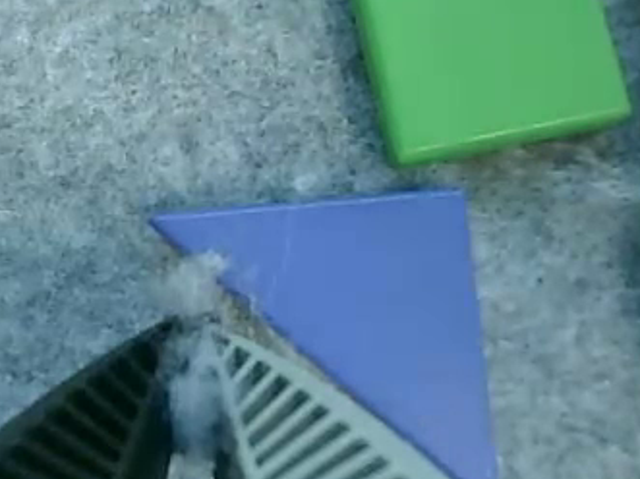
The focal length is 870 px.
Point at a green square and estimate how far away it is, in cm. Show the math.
Pixel: (488, 45)
Opposite edges: (368, 58), (602, 8)
Apparent size = √((602 - 368)² + (58 - 8)²) = 239 px
Actual size ≈ 3.5 cm
Distance = focal length × actual size / apparent size = 870 × 3.5 / 239 = 12.7 cm
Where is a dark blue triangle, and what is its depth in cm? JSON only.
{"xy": [362, 281], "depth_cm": 12.7}
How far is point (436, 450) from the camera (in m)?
0.123
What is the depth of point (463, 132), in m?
0.128
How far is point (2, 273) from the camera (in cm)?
14.1
